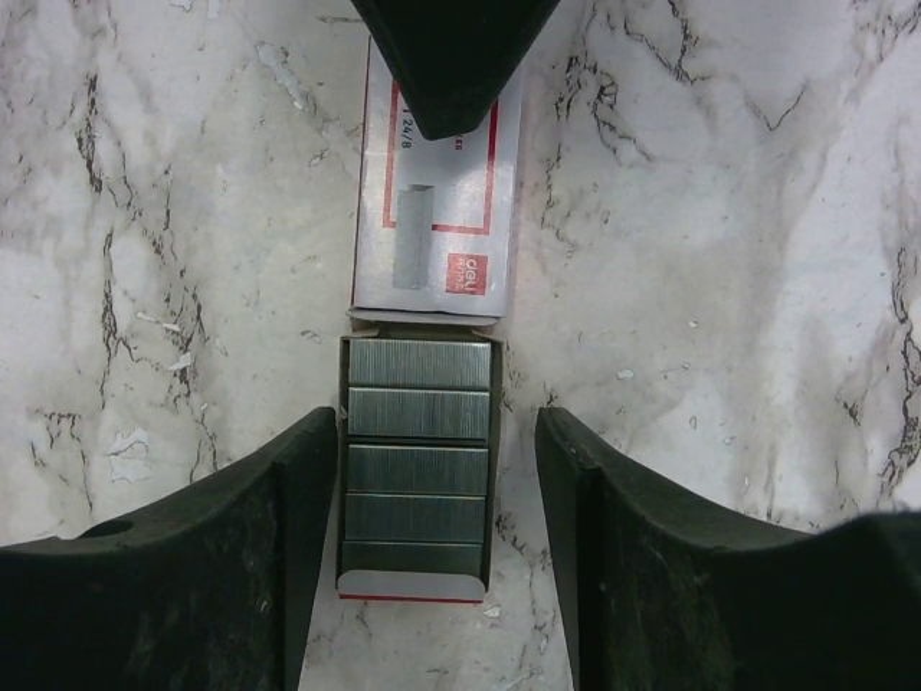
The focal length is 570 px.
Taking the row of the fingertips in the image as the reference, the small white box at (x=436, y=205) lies above it.
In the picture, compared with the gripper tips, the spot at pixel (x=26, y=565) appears lower.
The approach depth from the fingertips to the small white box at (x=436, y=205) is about 0.04 metres.
